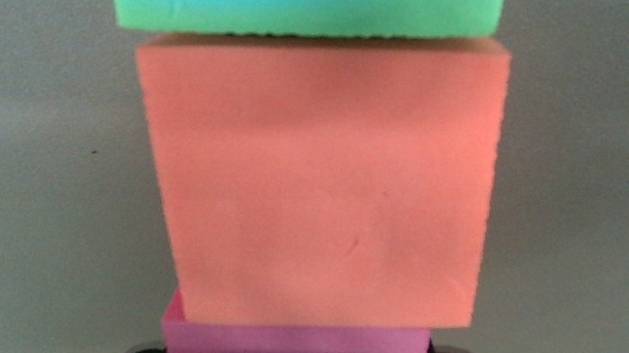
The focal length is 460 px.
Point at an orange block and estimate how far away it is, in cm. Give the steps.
Location: (325, 165)
Edges: (159, 179), (492, 184)
Apparent size = sqrt((492 - 159)^2 + (184 - 179)^2) = 333 px
True size: about 5.7 cm
Depth = focal length * true size / apparent size = 460 * 5.7 / 333 = 7.9 cm
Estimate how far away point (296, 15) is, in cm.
6.8
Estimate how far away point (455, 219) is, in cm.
8.1
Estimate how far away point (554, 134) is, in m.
0.138
